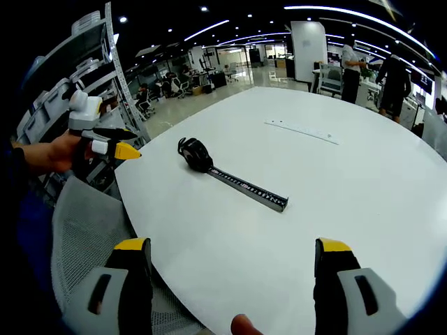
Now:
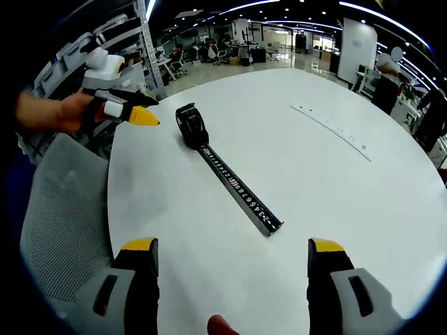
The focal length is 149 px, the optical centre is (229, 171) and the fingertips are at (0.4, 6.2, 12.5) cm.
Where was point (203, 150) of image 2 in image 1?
[212, 171]
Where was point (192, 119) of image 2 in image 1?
[200, 149]
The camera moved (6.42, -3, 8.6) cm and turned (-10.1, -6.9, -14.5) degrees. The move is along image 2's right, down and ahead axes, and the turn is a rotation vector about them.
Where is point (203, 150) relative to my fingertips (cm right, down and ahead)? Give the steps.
Match in image 1: (212, 171)
Lens distortion: small
With the camera's turn undone = (212, 171) rotated by (10.1, 6.9, 14.5) degrees = (234, 143)
Shift in x = 234 − 203 = 31 px
Pixels from centre = 234 − 229 = 5 px
Depth = (focal length × move right − pixels from centre × move ahead) ÷ shift = (149 × 6.42 − 5 × 8.6) ÷ 31 = (956.58 − 43) ÷ 31 = 913.58 ÷ 31 = 29.5 cm
Right of the camera ≈ -5.2 cm
Down from the camera ≈ -4.3 cm
From the fingertips = (right, down, depth) − fingertips = (-5.2, -4.3, 29.5) − (0.4, 6.2, 12.5) = (-5.6, -10.5, 17.0) cm
Between the fingers? no
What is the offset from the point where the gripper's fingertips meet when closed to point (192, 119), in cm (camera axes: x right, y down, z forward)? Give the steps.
Match in image 1: (200, 149)
Lens distortion: small
With the camera's turn undone = (200, 149) rotated by (10.1, 6.9, 14.5) degrees = (227, 117)
Shift in x = 227 − 192 = 35 px
Pixels from centre = 227 − 229 = -2 px
Depth = (focal length × move right − pixels from centre × move ahead) ÷ shift = (149 × 6.42 − (-2) × 8.6) ÷ 35 = (956.58 − (-17.2)) ÷ 35 = 973.78 ÷ 35 = 27.8 cm
Right of the camera ≈ -7.3 cm
Down from the camera ≈ -10.4 cm
From the fingertips = (right, down, depth) − fingertips = (-7.3, -10.4, 27.8) − (0.4, 6.2, 12.5) = (-7.7, -16.6, 15.3) cm
Between the fingers? no
